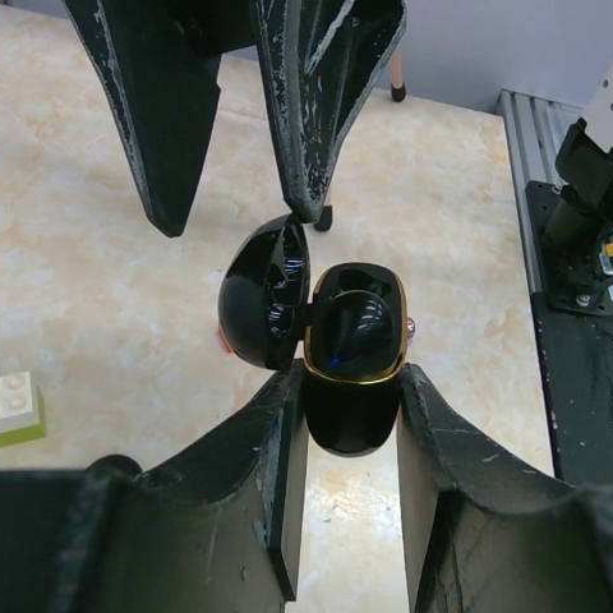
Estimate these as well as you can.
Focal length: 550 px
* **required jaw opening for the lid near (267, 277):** 20 millimetres.
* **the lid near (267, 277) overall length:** 35 millimetres.
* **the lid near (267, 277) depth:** 126 millimetres.
